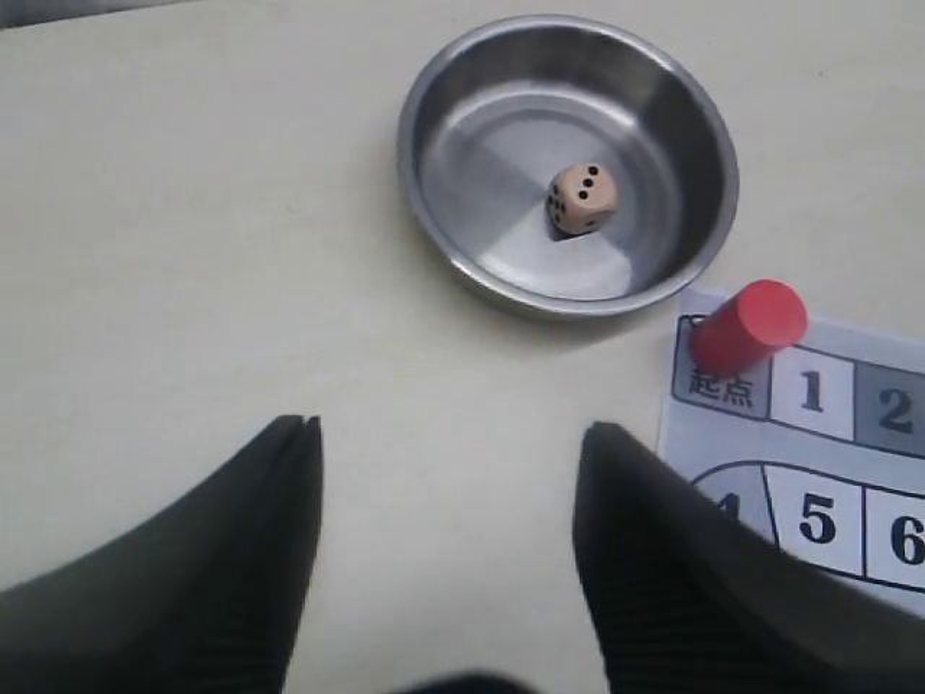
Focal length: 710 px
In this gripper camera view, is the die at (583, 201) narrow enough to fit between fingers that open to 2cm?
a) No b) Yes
a
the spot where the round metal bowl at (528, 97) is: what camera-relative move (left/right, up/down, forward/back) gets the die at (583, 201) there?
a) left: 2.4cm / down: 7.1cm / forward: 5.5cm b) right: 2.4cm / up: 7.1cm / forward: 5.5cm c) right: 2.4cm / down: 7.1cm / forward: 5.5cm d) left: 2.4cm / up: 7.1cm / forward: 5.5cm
d
